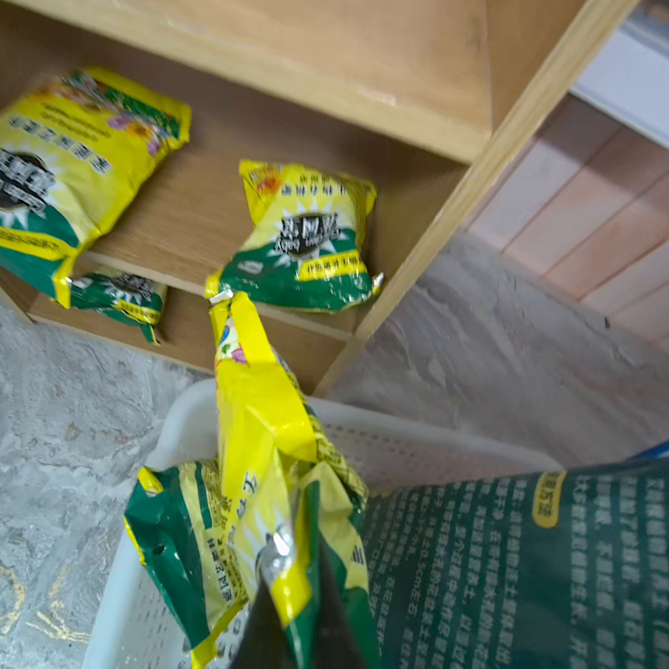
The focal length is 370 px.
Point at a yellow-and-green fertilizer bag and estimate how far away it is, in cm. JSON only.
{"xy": [297, 266], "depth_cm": 23.1}
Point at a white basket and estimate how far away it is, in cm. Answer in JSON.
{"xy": [397, 451], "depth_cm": 33.6}
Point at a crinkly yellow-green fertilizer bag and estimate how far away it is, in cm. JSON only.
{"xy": [33, 187], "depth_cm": 23.1}
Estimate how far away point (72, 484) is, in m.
0.345
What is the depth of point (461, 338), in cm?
49.9
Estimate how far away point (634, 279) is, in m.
0.527
